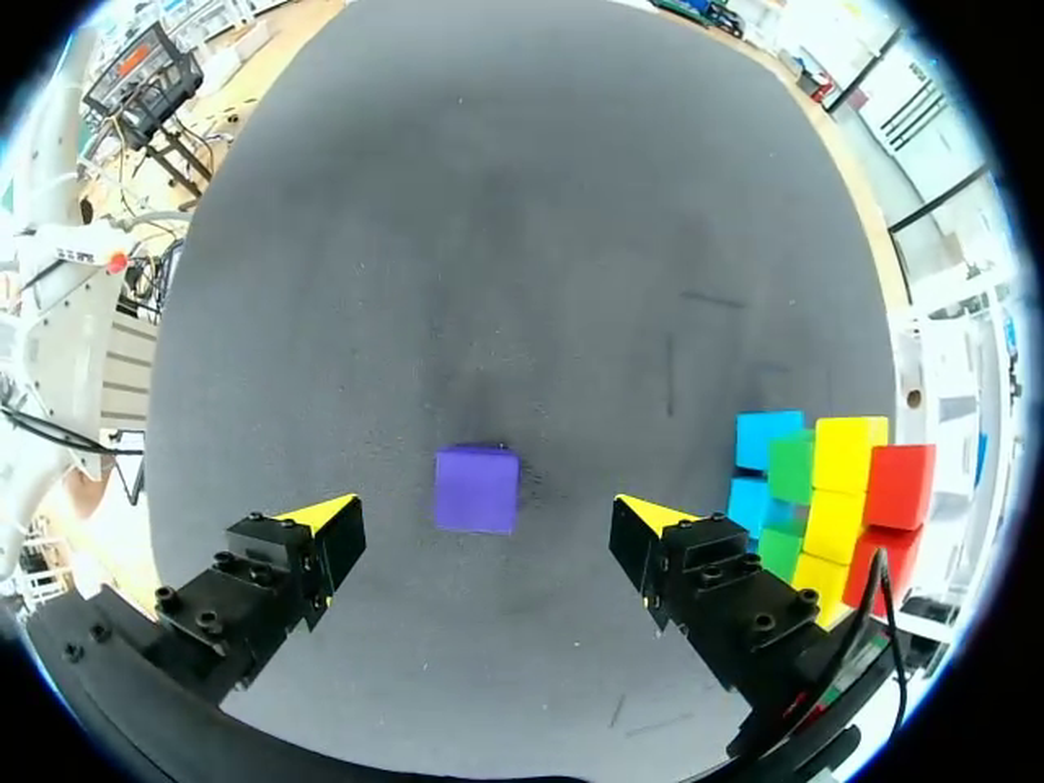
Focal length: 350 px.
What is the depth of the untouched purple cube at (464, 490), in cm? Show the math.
True size ≈ 3.0 cm
Edge pixels: (434, 490), (517, 490)
Apparent size = 517 − 434 = 83 px
Depth = focal length × true size / apparent size = 350 × 3.0 / 83 = 12.7 cm
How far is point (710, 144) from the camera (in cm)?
18.7
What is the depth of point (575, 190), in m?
0.173
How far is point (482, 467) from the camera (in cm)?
12.1
